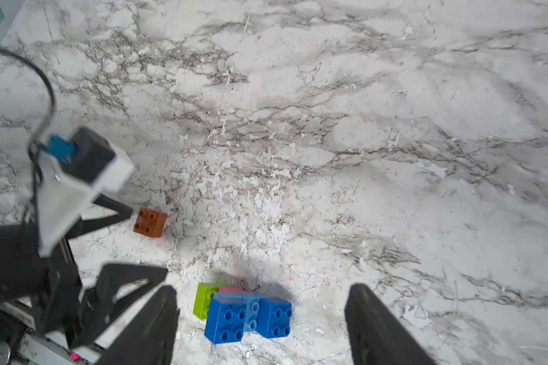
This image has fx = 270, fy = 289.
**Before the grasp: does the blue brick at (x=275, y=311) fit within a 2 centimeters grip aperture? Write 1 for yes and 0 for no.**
0

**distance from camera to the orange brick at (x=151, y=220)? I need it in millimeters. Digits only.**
354

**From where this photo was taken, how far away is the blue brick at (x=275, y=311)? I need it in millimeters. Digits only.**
285

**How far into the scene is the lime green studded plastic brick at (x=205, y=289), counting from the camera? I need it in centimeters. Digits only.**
30.4

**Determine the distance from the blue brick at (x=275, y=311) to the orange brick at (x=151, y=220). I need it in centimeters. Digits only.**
18.5

